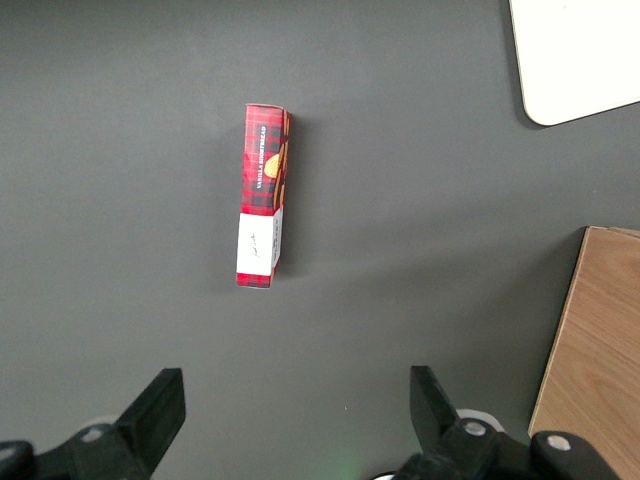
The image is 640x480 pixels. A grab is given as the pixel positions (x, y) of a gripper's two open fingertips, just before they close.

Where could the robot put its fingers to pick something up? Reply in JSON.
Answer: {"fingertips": [[237, 195], [285, 200]]}

